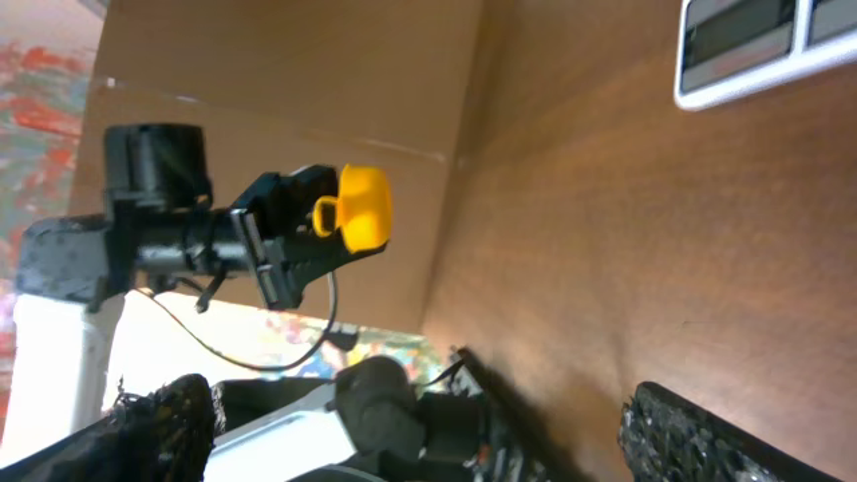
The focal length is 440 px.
> Along the approach axis only, how far from the fingertips to the scale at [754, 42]? [inches]
6.3
> What lateral offset separates the scale from the gripper's fingertips? [inches]
right: 6.3
